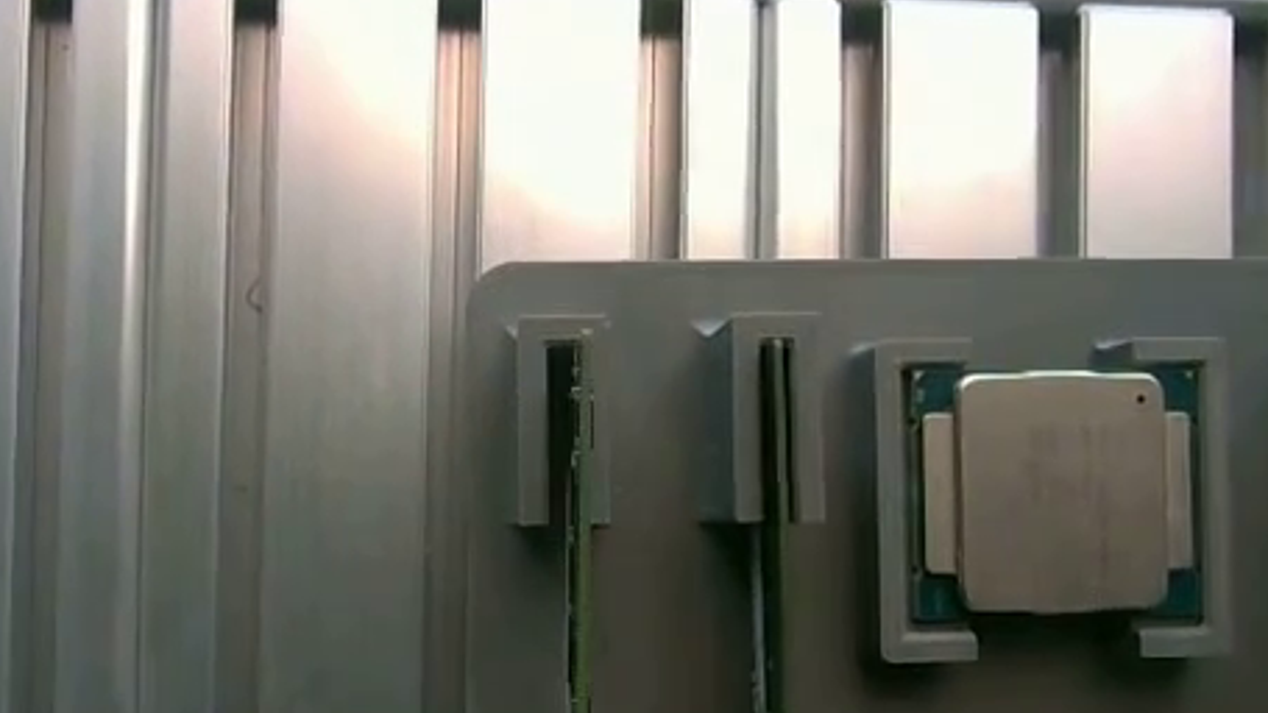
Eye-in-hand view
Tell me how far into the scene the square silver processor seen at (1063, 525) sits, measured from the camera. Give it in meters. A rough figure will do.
0.19 metres
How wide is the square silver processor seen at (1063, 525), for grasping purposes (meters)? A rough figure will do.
0.04 metres
